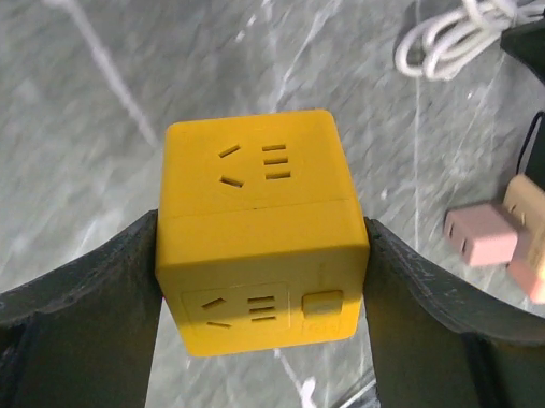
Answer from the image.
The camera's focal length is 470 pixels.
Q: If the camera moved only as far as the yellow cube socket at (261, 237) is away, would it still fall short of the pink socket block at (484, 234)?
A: yes
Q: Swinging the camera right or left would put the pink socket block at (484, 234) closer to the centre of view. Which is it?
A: right
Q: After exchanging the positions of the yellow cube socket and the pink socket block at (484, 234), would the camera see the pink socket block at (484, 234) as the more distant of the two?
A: no
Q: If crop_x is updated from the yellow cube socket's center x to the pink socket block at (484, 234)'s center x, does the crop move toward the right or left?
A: right
